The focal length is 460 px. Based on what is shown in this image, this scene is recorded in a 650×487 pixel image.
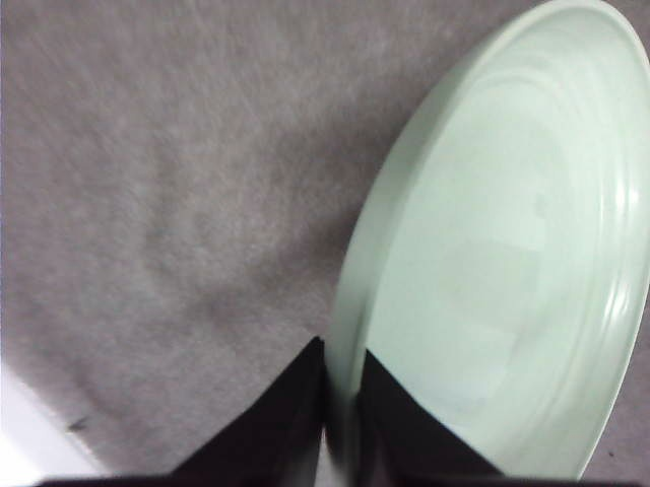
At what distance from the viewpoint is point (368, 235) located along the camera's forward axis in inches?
3.84

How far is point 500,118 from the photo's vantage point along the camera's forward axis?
0.490ft

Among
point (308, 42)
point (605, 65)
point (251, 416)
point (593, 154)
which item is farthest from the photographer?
point (308, 42)

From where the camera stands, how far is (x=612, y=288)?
21.8cm

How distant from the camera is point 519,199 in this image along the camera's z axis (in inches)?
6.79

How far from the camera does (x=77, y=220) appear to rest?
0.620ft

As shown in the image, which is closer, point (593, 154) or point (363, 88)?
point (593, 154)

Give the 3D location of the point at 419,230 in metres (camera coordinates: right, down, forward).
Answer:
(0.027, -0.004, 0.144)

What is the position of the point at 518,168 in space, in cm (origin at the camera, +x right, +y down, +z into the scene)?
(6.6, -2.6, 16.6)

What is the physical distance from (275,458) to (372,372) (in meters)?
0.036

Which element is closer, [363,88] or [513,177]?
[513,177]

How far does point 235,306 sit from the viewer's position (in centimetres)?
21.8

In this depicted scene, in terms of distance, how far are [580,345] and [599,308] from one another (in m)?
0.020

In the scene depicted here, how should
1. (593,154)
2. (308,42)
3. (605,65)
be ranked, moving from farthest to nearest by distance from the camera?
(308,42), (593,154), (605,65)

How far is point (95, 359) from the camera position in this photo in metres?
0.200

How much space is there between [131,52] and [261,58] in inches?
2.07

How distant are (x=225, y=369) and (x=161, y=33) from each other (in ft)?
0.497

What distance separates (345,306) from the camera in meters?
0.099

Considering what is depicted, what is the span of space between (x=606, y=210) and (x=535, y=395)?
0.089 metres

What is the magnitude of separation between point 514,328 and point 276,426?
0.144m

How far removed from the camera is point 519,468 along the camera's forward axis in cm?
20.2

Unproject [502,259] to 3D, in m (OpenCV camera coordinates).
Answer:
(0.065, 0.007, 0.177)

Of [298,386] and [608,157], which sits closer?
[298,386]
